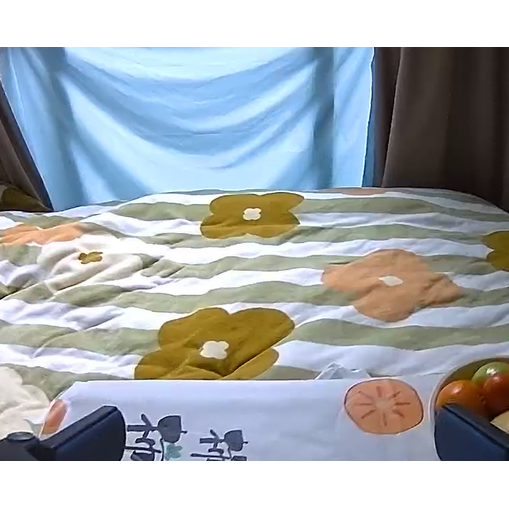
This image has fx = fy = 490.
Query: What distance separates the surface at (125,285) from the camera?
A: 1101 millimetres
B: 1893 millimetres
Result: A
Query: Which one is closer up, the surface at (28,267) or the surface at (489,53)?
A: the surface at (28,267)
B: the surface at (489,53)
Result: A
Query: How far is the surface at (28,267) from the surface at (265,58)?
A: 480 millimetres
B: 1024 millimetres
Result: B
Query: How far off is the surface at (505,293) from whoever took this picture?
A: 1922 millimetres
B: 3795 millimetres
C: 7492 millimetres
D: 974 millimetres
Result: D
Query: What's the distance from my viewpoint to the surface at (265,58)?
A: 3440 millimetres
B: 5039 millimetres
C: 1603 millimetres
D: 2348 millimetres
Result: C
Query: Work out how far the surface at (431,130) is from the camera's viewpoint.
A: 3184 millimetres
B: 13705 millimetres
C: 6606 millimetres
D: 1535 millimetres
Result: D
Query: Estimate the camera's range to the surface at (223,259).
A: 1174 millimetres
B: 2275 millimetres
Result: A
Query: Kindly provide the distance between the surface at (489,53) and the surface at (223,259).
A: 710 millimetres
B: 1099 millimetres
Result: B
